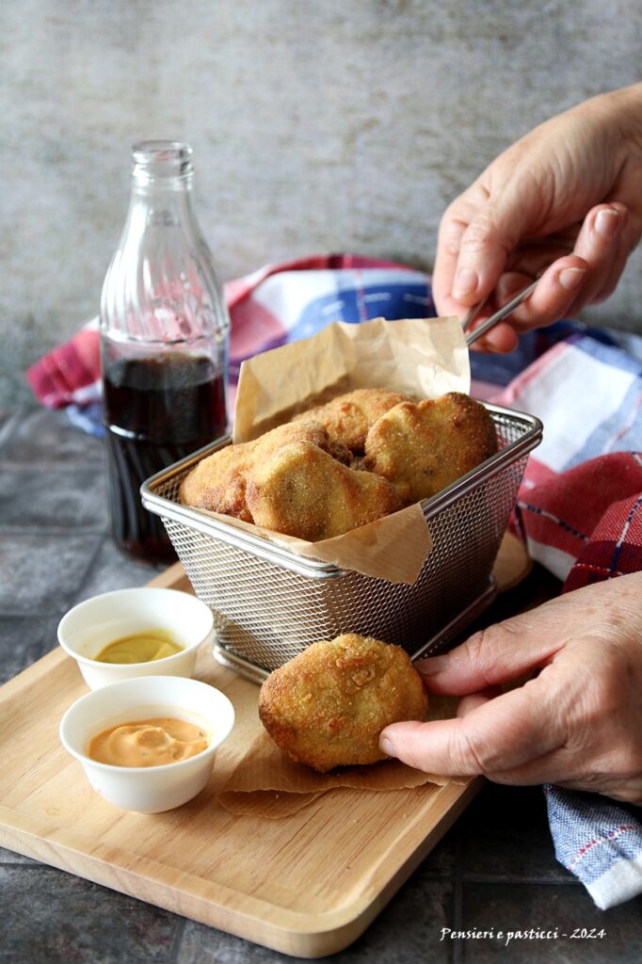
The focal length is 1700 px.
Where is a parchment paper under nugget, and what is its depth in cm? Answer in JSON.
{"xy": [305, 785], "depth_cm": 60.6}
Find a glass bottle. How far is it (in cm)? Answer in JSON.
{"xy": [158, 344], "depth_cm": 76.1}
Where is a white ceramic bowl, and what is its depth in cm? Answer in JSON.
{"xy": [136, 709], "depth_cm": 61.1}
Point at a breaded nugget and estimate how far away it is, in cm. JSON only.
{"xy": [339, 699], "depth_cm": 60.2}
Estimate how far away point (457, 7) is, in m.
0.872
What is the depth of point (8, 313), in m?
0.998
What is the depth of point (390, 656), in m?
0.612
